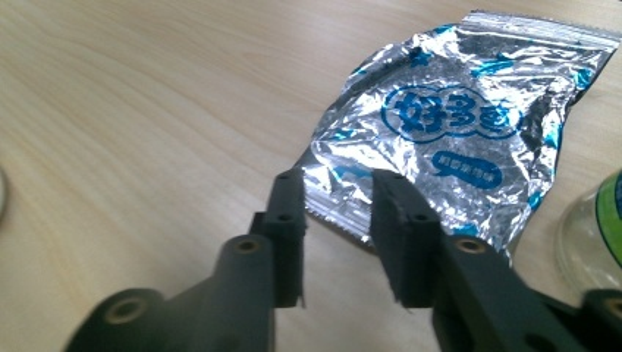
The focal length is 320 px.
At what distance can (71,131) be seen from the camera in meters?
0.19

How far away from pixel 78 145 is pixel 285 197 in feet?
0.52

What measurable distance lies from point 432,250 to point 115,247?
140 millimetres

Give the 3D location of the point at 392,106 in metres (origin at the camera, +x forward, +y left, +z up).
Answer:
(0.172, -0.045, 0.038)

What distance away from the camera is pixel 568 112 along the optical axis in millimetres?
169

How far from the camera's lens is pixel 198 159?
6.72 inches

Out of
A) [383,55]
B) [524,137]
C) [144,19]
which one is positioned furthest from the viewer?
[144,19]

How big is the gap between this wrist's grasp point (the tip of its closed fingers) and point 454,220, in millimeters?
62

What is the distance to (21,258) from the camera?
0.483 feet

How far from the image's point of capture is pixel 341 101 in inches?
6.99

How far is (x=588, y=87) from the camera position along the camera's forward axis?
0.561 feet

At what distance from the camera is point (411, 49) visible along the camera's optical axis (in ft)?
0.62

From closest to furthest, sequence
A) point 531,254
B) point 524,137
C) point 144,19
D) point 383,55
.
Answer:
point 531,254
point 524,137
point 383,55
point 144,19

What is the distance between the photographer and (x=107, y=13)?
25.2 cm

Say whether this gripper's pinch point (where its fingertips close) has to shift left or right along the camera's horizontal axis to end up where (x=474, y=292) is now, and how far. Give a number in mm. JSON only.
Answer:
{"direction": "right", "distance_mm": 21}

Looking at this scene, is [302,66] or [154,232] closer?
[154,232]

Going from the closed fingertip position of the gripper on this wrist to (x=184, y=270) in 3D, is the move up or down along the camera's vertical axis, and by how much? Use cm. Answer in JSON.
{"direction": "down", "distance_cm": 3.3}

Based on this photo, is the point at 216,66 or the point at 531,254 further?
the point at 216,66

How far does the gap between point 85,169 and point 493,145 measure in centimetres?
21.4

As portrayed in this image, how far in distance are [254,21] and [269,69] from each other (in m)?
0.06

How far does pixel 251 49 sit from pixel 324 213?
0.14m

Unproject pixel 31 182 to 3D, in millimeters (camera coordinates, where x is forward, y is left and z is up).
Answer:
(170, 150, -3)

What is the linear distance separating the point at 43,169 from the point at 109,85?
6.6 centimetres

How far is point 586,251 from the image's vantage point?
11.2cm

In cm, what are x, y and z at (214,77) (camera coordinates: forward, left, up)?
(20.4, 6.1, 6.4)

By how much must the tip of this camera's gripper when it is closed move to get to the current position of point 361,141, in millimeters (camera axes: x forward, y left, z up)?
(50, -17, 26)

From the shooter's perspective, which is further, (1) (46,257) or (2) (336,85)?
(2) (336,85)
